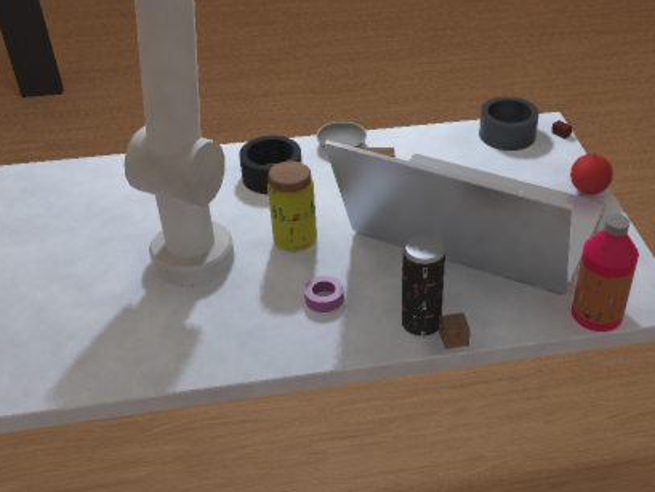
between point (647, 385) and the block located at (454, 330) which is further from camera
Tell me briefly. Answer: Point (647, 385), it's more distant.
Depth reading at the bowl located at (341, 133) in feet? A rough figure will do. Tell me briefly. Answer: Roughly 5 ft from the viewpoint.
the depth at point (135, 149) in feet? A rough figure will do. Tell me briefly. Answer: Close to 4 ft.
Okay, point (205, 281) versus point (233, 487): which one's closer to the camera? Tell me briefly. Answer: Should be point (205, 281).
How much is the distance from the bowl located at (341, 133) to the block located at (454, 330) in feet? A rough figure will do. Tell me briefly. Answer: It's about 2 ft.
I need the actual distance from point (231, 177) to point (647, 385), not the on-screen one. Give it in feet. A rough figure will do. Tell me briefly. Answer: approx 4 ft
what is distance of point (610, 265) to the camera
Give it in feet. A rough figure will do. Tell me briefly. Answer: Close to 3 ft.
